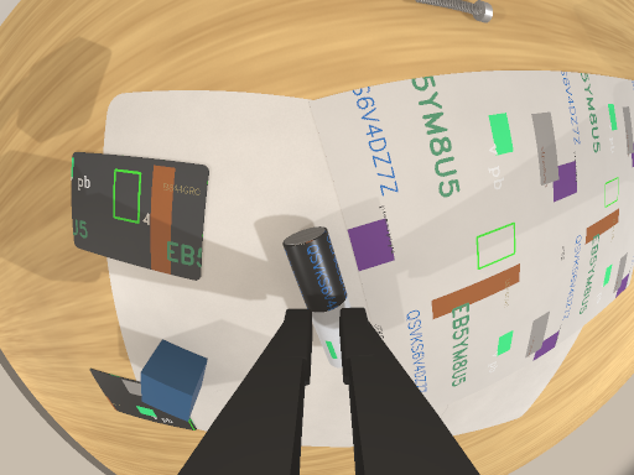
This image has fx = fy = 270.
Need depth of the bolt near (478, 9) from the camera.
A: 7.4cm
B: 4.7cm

A

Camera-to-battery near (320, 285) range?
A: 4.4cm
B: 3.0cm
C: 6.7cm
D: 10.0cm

D

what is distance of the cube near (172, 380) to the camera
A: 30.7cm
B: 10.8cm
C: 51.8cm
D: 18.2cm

B

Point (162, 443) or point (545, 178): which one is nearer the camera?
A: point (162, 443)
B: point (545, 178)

B

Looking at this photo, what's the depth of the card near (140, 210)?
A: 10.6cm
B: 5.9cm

A

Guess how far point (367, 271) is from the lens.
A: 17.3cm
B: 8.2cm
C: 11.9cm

C

